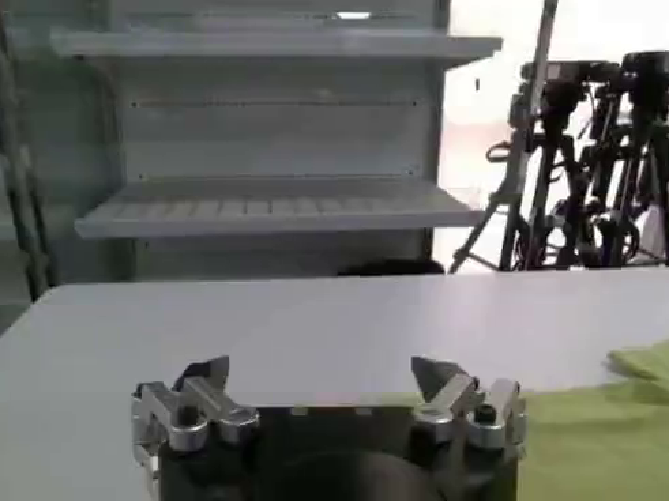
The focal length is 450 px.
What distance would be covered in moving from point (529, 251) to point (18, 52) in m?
1.218

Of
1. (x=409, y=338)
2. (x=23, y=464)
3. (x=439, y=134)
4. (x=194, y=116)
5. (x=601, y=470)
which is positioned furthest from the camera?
(x=439, y=134)

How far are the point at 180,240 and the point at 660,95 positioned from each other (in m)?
1.352

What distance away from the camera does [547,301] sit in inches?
19.76

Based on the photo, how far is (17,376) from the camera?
333mm

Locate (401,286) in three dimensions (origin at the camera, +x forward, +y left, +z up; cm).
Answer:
(52.3, -7.5, -4.1)

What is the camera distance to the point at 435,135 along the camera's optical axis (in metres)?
1.358

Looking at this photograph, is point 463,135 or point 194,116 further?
point 463,135

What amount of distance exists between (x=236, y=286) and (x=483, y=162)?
117.8cm

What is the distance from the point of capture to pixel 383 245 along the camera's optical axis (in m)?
1.421

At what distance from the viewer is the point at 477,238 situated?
4.790 feet

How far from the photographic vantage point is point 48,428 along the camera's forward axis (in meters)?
0.286

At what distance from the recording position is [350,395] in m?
0.337

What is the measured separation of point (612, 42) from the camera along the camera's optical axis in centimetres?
163.2

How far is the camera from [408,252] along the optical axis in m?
1.444

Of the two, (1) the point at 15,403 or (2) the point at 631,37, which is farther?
(2) the point at 631,37

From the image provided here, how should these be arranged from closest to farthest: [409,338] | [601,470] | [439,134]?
[601,470]
[409,338]
[439,134]

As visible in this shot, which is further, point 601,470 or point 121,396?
point 121,396

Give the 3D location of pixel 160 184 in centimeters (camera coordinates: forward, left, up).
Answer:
(122.2, 48.9, 18.5)

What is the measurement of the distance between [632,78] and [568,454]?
1278 millimetres

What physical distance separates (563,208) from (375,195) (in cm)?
50.4

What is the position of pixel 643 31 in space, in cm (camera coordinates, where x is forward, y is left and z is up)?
(164.4, -105.5, 75.1)

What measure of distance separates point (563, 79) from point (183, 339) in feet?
3.636
